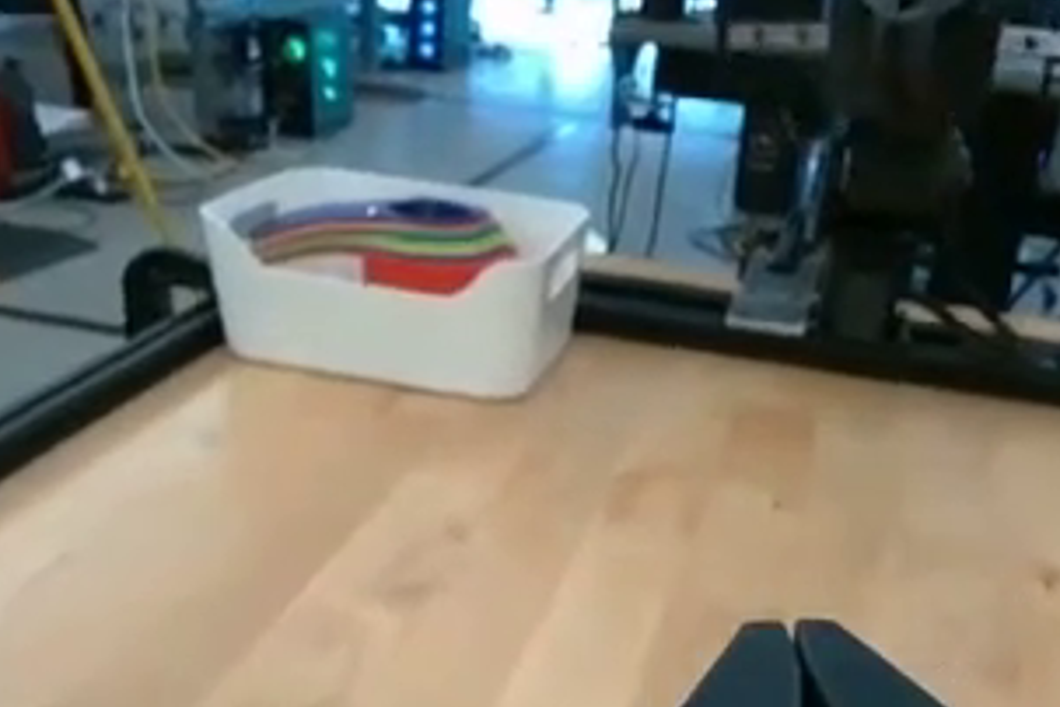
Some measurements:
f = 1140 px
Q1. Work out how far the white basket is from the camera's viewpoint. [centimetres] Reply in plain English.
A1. The camera sees the white basket at a depth of 60.7 cm.

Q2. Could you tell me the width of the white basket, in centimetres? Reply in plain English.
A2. The breadth of the white basket is about 19.9 cm.

